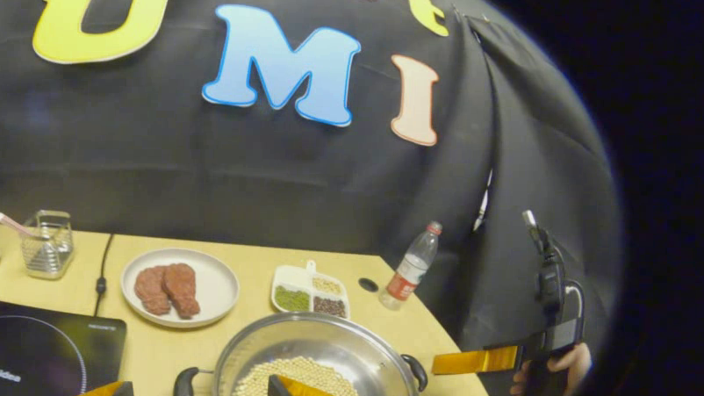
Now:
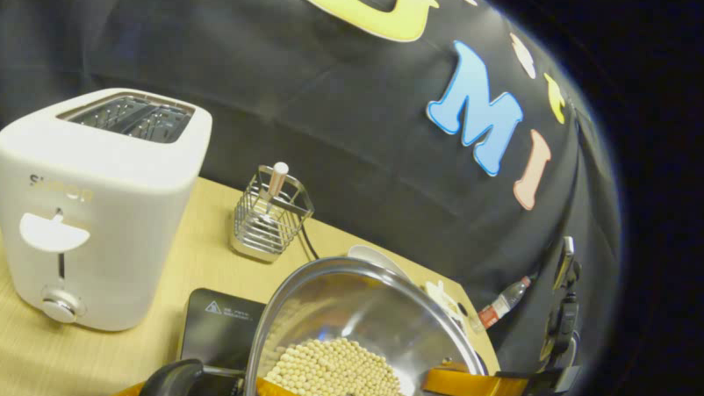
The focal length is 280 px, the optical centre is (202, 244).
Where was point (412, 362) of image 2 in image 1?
[347, 360]
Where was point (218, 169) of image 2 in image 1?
hidden
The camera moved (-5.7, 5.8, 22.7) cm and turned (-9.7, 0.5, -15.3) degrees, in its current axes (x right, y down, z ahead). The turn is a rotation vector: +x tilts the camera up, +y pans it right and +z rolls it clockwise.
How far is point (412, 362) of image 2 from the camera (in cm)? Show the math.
In image 1: (347, 360)
Lens distortion: too large to triangulate
Depth by eye ≈ 21.8 cm
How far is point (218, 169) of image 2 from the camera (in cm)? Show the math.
In image 1: hidden, so can't triangulate
Depth by eye ≈ 54.0 cm
